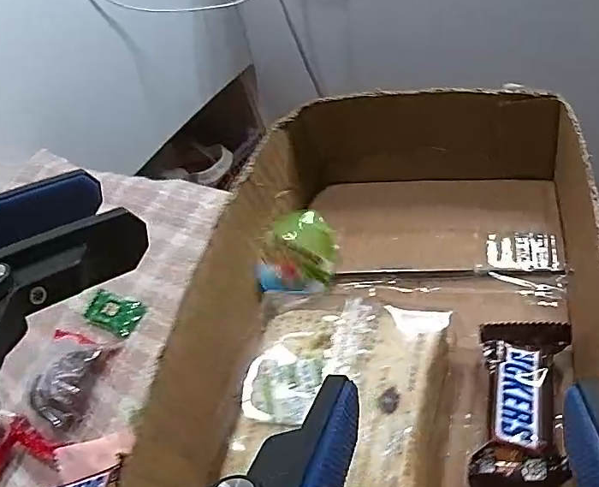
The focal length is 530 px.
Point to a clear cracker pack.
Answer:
(366, 402)

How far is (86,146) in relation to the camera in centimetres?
62.2

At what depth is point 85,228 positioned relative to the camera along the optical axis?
0.140 meters

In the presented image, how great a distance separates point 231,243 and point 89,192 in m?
0.095

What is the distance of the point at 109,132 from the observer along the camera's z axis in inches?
25.40

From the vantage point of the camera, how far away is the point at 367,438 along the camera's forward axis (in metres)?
0.183

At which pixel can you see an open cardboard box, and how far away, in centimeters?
(586,197), 20.5 centimeters

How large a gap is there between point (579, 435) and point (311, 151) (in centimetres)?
25.9

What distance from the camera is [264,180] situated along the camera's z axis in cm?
29.0

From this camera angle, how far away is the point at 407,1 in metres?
0.596

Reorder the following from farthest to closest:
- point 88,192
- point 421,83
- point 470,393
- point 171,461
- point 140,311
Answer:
point 421,83
point 140,311
point 470,393
point 171,461
point 88,192

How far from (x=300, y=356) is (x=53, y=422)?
162mm

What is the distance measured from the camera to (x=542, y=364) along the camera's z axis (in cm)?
19.1

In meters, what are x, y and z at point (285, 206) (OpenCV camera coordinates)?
(-0.009, -0.021, 0.308)

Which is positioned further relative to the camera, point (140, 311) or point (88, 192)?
point (140, 311)

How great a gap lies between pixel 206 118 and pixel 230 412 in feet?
2.487

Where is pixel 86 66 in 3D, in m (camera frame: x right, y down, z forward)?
(-0.274, -0.210, 0.589)

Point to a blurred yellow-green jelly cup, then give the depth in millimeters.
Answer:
(298, 252), 274 millimeters

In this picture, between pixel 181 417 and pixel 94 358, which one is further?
pixel 94 358

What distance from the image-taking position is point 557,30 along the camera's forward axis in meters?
0.507
